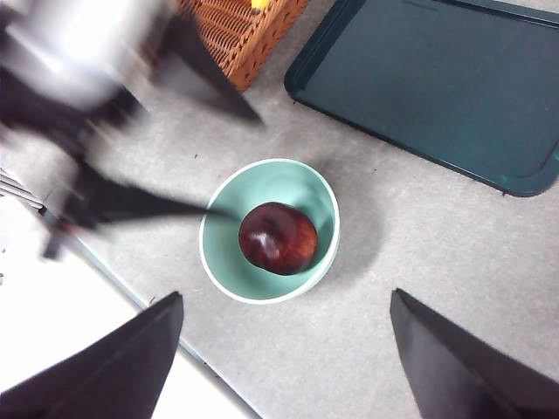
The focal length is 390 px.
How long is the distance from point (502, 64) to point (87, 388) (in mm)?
384

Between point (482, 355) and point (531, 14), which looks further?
point (531, 14)

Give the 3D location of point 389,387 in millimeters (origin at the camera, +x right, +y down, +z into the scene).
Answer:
(76, 132, 293)

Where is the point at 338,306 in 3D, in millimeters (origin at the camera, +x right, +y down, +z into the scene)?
(43, 82, 326)

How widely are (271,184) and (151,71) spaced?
0.564 ft

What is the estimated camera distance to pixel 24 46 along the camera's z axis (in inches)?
6.18

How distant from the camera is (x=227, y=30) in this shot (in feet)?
1.543

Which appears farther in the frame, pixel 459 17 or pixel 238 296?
pixel 459 17

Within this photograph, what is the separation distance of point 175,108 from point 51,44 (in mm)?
321

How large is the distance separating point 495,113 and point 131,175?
0.379 meters

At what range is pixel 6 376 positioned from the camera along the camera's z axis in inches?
16.71

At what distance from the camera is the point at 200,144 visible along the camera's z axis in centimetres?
43.8

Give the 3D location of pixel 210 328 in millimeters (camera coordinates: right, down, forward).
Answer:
(-69, 110, 359)

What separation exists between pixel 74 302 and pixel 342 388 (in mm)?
299

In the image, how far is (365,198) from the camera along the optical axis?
0.349m

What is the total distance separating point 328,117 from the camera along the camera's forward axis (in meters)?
0.391

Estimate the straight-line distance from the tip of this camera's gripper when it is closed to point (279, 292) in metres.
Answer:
0.204

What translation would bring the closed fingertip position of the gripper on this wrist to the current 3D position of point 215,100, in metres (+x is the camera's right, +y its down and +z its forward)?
(-0.041, -0.089, 0.096)

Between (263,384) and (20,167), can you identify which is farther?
(20,167)

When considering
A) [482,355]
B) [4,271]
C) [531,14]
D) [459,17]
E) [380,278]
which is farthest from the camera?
[4,271]

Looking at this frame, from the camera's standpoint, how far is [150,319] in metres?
0.101

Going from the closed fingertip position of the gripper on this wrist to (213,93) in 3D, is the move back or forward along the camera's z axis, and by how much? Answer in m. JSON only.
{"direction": "forward", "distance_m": 0.092}

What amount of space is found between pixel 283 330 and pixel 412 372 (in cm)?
24.1

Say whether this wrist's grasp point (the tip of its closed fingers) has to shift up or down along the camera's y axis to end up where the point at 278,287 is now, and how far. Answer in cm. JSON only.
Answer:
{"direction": "down", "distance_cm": 3.7}

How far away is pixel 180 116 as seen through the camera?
18.25 inches

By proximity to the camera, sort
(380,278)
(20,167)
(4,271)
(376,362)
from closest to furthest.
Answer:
(376,362) < (380,278) < (4,271) < (20,167)

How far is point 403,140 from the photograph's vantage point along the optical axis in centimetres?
34.9
